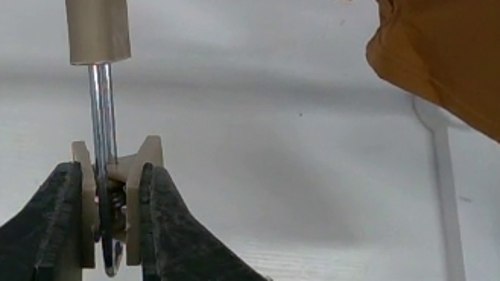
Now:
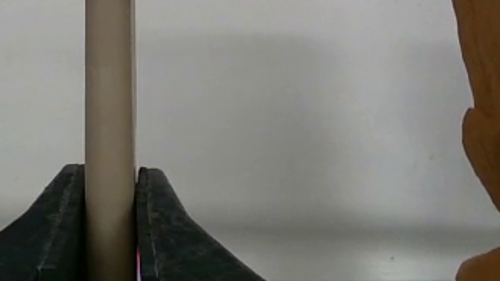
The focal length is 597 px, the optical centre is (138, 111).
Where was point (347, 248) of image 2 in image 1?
[255, 104]
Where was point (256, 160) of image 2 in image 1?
[167, 21]
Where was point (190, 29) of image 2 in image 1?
out of view
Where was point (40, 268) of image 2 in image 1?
on the gripper
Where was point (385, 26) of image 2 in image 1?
out of view
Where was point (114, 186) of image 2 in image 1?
moved
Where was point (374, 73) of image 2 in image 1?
out of view
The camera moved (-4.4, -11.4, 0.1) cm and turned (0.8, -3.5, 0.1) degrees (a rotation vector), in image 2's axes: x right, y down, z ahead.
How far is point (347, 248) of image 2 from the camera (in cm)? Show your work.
In image 1: (255, 104)
Lens distortion: small
Corrected for the turn = (255, 104) rotated by (-0.8, 3.5, -0.1) degrees = (293, 112)
Parallax in y = 112 - 248 = -136 px
Pixels from centre = 112 - 111 = 1 px
Depth = (focal length × move down - pixels from centre × move ahead) / parallax = (597 × (-11.4) - 1 × 0.1) / (-136) = (-6805.8 - 0.1) / (-136) = -6805.9 / (-136) = 50.0 cm
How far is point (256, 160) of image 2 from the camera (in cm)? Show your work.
In image 1: (167, 21)
Lens distortion: small
Corrected for the turn = (167, 21) rotated by (-0.8, 3.5, -0.1) degrees = (203, 29)
Parallax in y = 29 - 160 = -131 px
Pixels from centre = 29 - 111 = -82 px
Depth = (focal length × move down - pixels from centre × move ahead) / parallax = (597 × (-11.4) - (-82) × 0.1) / (-131) = (-6805.8 - (-8.2)) / (-131) = -6797.6 / (-131) = 51.9 cm
